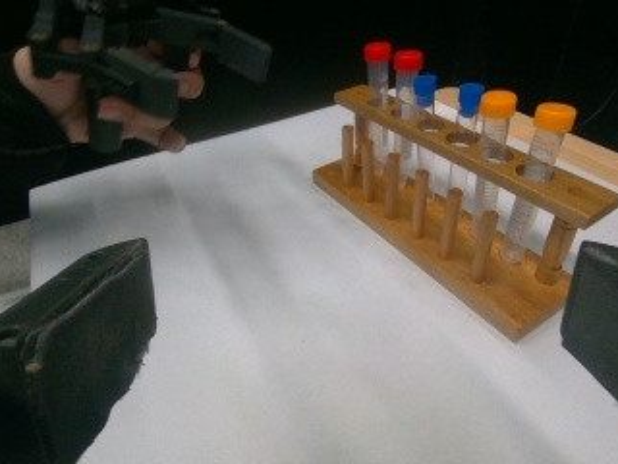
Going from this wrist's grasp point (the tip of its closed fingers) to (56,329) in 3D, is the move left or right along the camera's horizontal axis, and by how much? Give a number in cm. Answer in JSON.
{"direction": "left", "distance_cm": 4.7}

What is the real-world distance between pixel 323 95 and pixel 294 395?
1.16 metres

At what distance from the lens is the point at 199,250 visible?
1.182 ft

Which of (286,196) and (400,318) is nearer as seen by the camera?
(400,318)

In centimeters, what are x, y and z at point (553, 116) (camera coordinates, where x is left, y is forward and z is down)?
(-13.9, 23.6, -6.6)

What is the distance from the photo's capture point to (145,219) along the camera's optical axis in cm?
40.2

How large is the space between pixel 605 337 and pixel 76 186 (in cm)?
50.0

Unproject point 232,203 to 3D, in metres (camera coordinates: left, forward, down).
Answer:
(0.075, 0.412, -0.027)

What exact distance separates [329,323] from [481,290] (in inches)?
4.18

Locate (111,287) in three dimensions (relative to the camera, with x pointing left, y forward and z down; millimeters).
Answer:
(34, 73, 10)

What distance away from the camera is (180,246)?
1.204ft

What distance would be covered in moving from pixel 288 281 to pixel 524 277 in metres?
0.17

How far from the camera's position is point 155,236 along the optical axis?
0.38 metres

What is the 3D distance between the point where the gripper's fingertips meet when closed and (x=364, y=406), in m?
0.16

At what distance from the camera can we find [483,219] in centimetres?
25.8

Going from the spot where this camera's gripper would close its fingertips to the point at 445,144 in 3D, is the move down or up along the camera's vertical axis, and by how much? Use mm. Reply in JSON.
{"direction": "up", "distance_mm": 72}

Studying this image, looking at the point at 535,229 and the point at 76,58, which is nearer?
the point at 76,58

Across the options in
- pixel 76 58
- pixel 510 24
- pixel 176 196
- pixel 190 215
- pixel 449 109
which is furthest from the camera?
pixel 510 24

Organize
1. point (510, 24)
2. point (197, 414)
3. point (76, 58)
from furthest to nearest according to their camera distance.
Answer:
point (510, 24), point (197, 414), point (76, 58)

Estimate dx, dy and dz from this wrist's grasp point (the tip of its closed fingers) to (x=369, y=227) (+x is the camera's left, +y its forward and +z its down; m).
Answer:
(-0.043, 0.254, -0.013)

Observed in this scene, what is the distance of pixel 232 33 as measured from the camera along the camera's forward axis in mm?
288

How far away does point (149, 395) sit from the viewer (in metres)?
0.26

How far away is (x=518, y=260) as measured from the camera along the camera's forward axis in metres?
0.30

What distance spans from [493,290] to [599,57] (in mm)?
1361

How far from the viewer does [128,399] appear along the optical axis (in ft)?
0.84

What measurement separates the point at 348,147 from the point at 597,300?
12.09 inches
